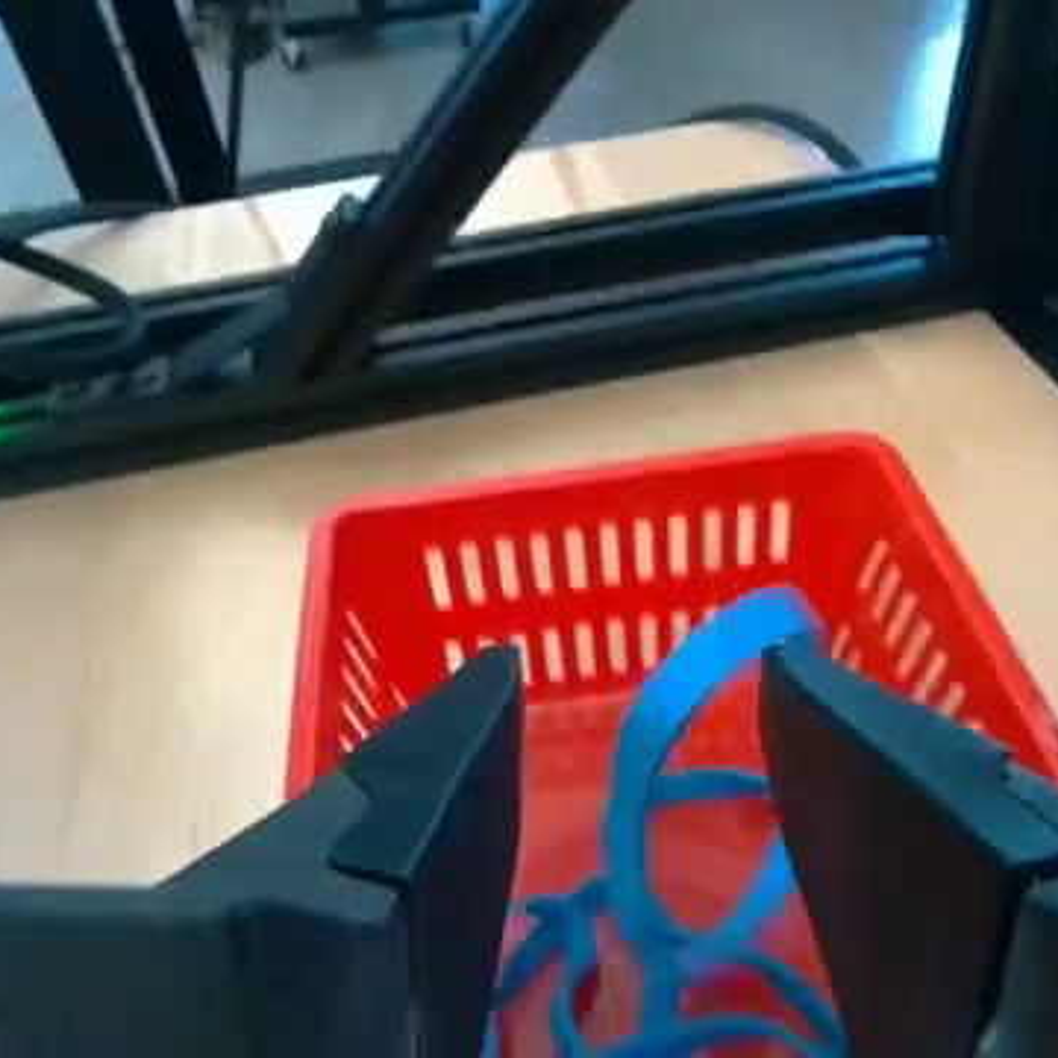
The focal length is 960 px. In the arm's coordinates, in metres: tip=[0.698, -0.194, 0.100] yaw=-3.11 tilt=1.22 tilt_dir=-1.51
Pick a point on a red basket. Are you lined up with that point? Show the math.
Red basket: at (571, 562)
Where the gripper would land if lowered straight down: (658, 1008)
Gap right in the image ~ -0.011 m
Gap up in the image ~ 0.081 m
Image right, in the arm's axes = (cos(yaw), sin(yaw)) = (cos(-3.11), sin(-3.11)) = (-1.000, -0.032)
Image up, in the arm's axes = (-sin(yaw), cos(yaw)) = (0.032, -1.000)
Move = gap right * image right + gap up * image up = -0.011 * (-1.000, -0.032) + 0.081 * (0.032, -1.000) = (0.014, -0.081) m
Target = tip + move = (0.698, -0.194) + (0.014, -0.081) = (0.712, -0.275) m
Distance to move = sqrt(0.014**2 + (-0.081)**2) = 0.082 m
Lined up (within 0.02 m)? 0.082 >= 0.02, so no
